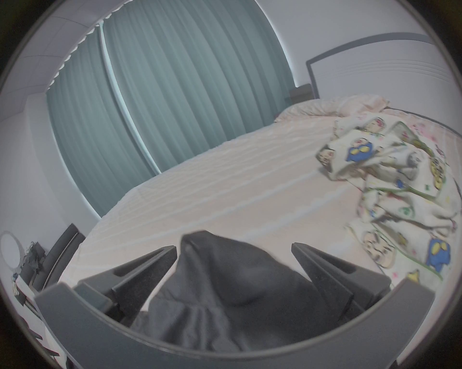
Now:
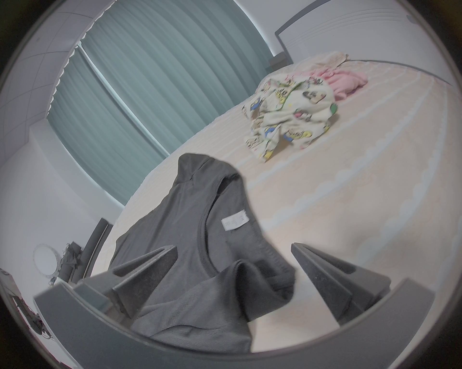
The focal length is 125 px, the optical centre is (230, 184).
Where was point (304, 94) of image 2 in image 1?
out of view
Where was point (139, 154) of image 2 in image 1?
[125, 162]
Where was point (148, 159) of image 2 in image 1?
[134, 170]
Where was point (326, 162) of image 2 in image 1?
out of view
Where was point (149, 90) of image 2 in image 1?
[153, 91]
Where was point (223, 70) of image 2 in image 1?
[241, 90]
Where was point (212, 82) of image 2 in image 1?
[227, 99]
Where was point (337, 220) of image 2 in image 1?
out of view
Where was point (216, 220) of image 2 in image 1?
out of view
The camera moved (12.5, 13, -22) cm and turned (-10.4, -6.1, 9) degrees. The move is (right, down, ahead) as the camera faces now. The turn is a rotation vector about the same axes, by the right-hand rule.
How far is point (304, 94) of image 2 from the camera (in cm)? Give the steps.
Match in image 1: out of view, so can't triangulate
Depth by eye ≈ 17.3 cm
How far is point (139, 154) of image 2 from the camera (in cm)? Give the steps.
Match in image 1: (125, 162)
Lens distortion: too large to triangulate
Depth by eye ≈ 150.2 cm
